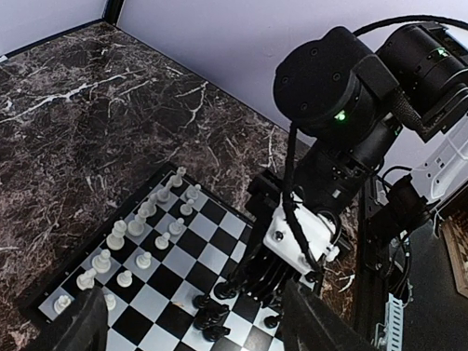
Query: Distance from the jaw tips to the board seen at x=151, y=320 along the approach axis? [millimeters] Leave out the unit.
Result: 118
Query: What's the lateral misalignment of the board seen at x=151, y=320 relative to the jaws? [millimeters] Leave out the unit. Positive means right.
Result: -39
